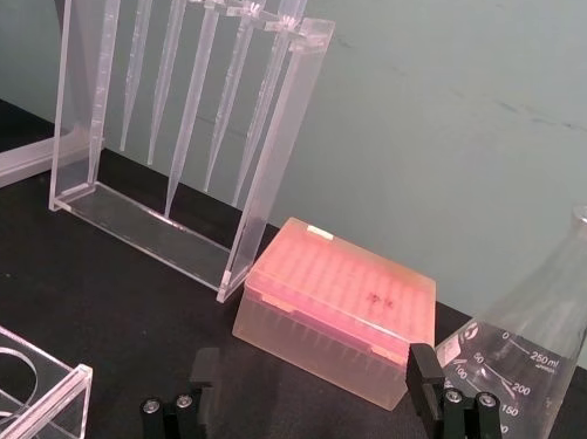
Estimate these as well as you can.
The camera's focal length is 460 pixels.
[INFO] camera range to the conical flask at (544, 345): 10.4 in
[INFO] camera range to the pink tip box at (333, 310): 10.6 in
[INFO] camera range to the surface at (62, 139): 12.7 in
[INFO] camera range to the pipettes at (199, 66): 10.9 in
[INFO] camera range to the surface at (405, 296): 12.0 in
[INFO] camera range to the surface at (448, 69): 23.5 in
